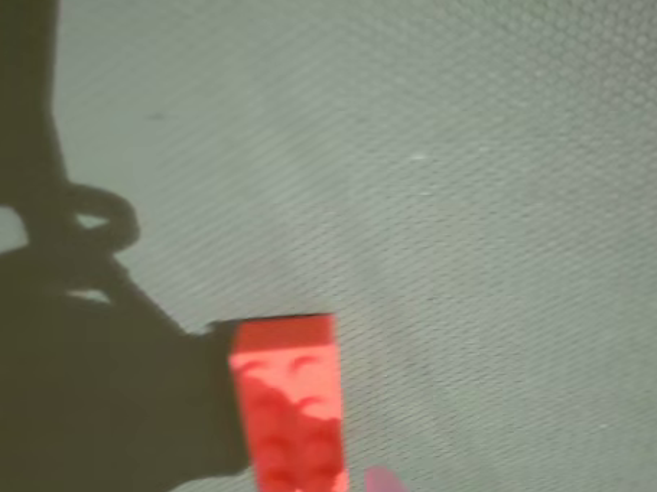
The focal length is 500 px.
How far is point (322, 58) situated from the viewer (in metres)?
0.071

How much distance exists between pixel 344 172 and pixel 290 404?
0.037m

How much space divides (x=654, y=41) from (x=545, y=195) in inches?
0.92

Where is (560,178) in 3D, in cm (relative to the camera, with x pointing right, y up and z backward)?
(3.4, 1.0, -7.8)

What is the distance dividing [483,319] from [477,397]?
16 mm

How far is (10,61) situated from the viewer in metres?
0.068

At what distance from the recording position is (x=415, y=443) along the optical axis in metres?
0.093

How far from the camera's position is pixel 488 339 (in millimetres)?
87

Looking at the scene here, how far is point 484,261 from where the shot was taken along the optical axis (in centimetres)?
8.2

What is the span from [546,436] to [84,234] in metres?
0.090

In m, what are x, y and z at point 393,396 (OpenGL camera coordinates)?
(0.012, -0.027, -0.089)

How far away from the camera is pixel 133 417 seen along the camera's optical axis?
88 millimetres

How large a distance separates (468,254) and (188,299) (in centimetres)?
4.6

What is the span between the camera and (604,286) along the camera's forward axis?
8.4 cm

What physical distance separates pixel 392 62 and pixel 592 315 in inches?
2.09

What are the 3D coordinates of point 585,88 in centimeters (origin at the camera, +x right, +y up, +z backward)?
(3.5, 2.1, -7.4)

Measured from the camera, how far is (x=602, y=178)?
0.079 meters

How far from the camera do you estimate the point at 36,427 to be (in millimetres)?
87
